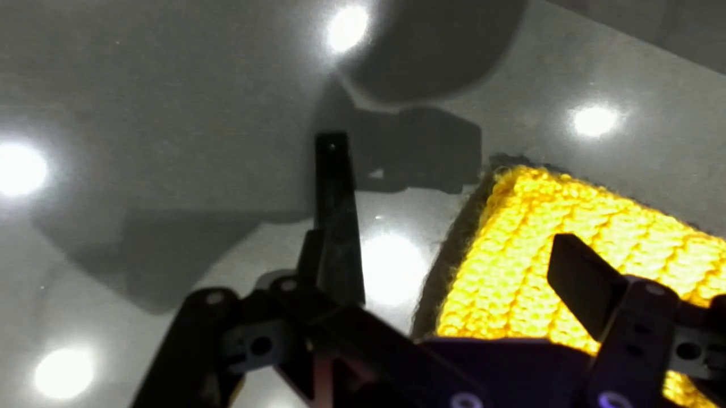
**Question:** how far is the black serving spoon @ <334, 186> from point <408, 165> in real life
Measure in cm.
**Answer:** 4.1 cm

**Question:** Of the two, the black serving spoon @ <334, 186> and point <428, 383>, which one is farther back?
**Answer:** The black serving spoon @ <334, 186>

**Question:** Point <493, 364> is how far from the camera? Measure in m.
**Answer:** 0.089 m

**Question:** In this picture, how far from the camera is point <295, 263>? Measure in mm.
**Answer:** 219 mm

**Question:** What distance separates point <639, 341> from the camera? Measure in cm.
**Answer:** 8.8 cm

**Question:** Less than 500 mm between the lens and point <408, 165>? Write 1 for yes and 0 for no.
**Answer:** 1

